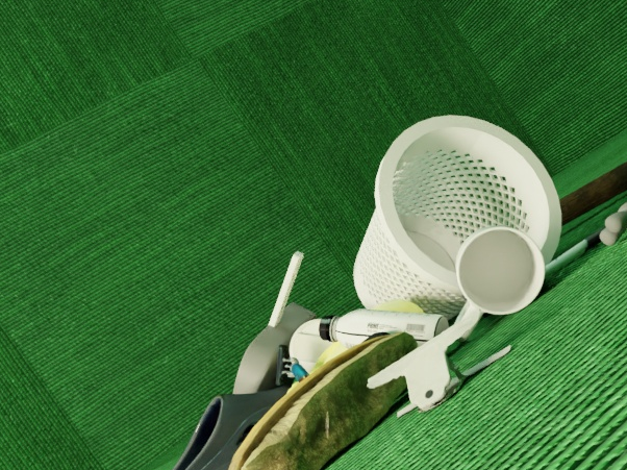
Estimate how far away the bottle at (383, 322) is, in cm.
85.0
